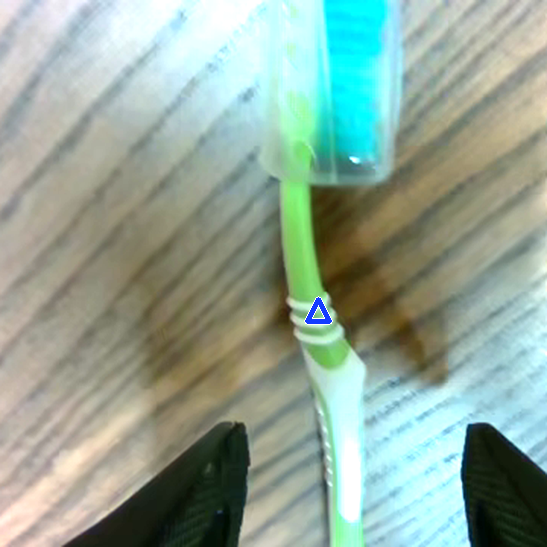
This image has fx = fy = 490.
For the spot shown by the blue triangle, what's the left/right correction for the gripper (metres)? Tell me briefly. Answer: Approximately 0.006 metres to the left.
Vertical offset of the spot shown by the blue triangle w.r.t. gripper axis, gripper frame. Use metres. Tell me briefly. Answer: Nudge it 0.021 metres up.
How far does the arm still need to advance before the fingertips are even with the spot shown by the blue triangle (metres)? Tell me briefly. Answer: 0.018 metres from the fingertips.
